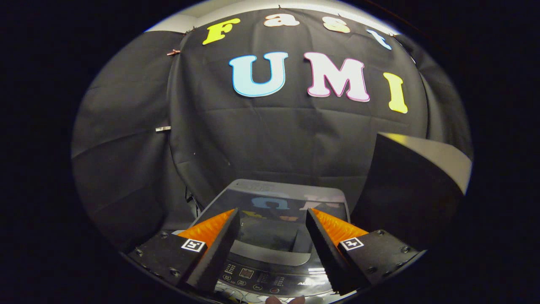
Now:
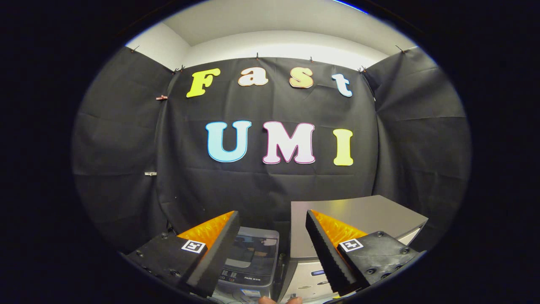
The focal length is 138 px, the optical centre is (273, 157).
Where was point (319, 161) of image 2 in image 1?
[374, 102]
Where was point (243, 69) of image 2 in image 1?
[267, 16]
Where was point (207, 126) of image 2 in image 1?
[231, 62]
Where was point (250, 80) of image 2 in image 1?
[278, 22]
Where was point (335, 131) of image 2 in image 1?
[385, 74]
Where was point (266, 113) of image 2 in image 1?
[305, 47]
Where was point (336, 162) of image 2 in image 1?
[391, 106]
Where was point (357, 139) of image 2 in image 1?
[407, 88]
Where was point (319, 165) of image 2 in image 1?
[375, 106]
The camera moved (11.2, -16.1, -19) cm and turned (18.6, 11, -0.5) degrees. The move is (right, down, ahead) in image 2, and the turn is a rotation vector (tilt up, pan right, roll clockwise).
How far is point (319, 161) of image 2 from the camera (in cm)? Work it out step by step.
Match in image 1: (374, 102)
Lens distortion: too large to triangulate
Depth ~ 90.5 cm
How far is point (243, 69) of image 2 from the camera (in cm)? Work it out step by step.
Match in image 1: (267, 16)
Lens distortion: too large to triangulate
Depth ~ 92.2 cm
